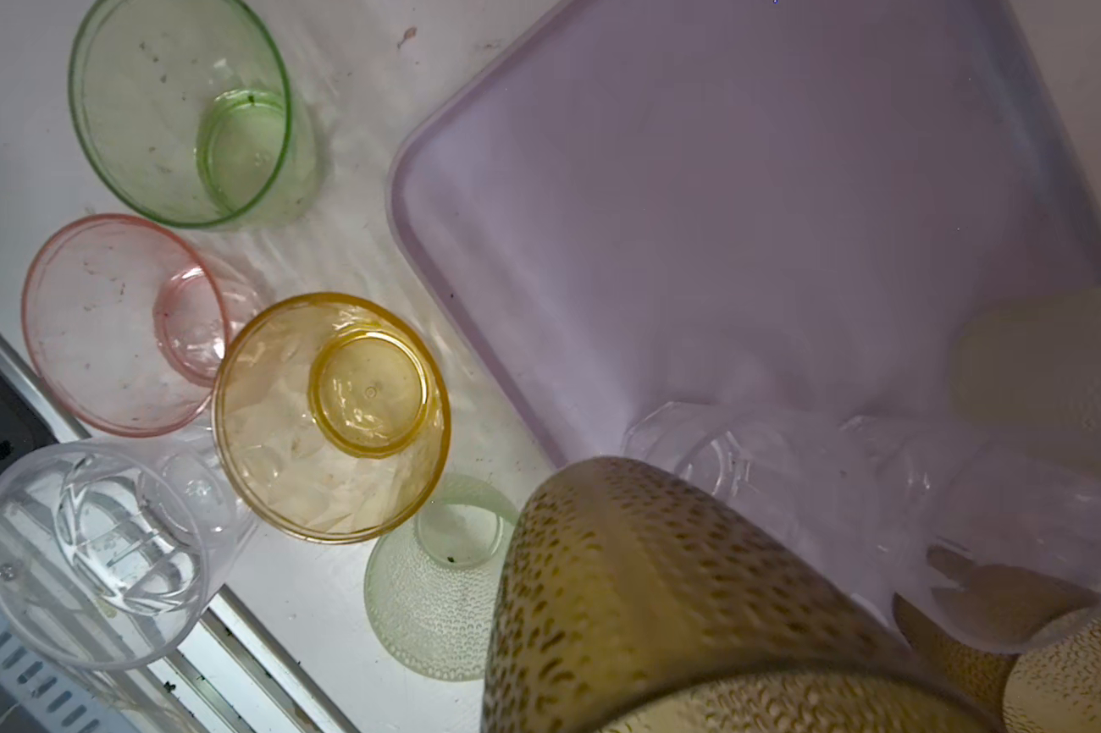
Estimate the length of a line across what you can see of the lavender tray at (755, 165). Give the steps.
Physical size ≈ 28.6 cm
Edge pixels: (453, 318), (1033, 67)
Size in pixels = √((1033 − 453)² + (318 − 67)²) = 632 px
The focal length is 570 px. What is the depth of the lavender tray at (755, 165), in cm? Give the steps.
Distance = focal length × physical size / size in pixels = 570 × 28.6 / 632 = 25.8 cm
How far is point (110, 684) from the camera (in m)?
0.31
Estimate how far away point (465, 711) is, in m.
0.33
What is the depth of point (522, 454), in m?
0.29
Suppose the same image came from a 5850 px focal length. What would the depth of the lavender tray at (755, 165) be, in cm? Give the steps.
Distance = focal length × physical size / size in pixels = 5850 × 28.6 / 632 = 264.7 cm
